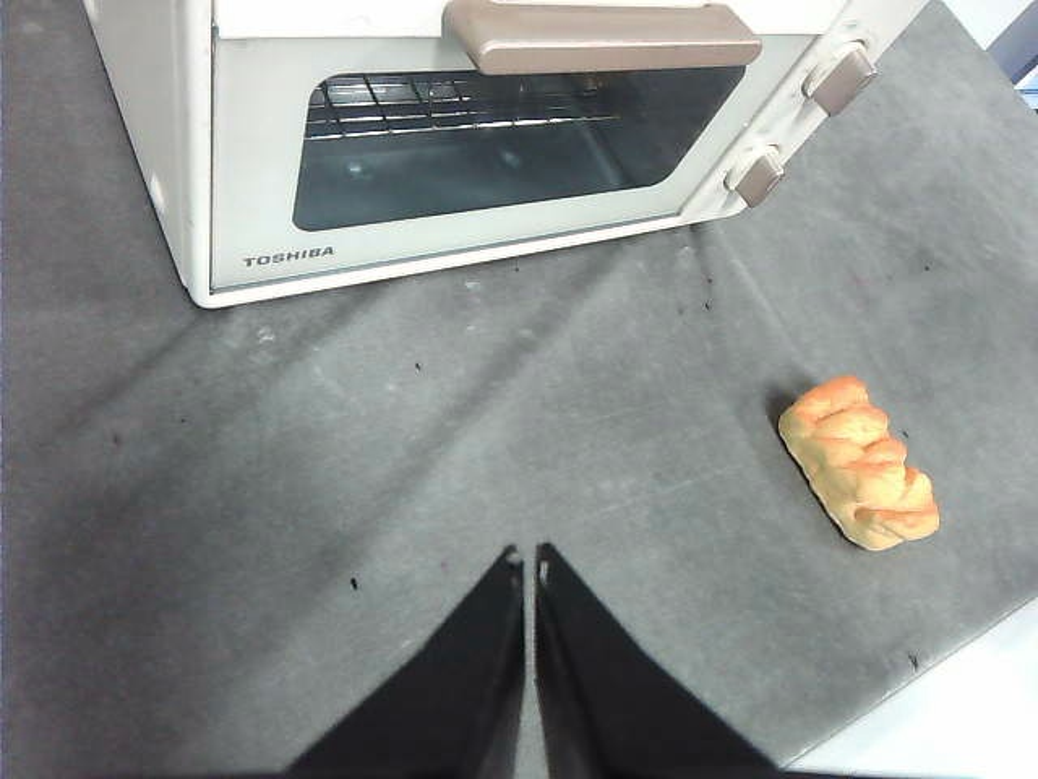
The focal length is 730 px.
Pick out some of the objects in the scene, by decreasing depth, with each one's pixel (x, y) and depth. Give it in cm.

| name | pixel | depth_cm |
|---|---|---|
| braided bread loaf | [840, 440] | 43.8 |
| white toaster oven | [283, 146] | 27.5 |

